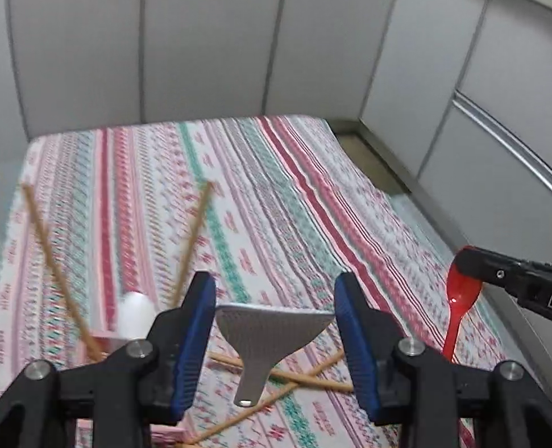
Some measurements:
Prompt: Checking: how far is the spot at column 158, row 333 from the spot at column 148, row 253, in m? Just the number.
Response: 0.377

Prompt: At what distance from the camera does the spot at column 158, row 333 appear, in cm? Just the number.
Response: 8.3

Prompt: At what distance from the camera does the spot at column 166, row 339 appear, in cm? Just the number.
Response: 8.0

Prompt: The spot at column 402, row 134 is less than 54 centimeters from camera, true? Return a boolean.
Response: false

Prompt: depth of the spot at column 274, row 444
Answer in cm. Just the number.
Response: 29.6

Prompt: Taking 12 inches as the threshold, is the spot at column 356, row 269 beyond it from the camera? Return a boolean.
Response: true

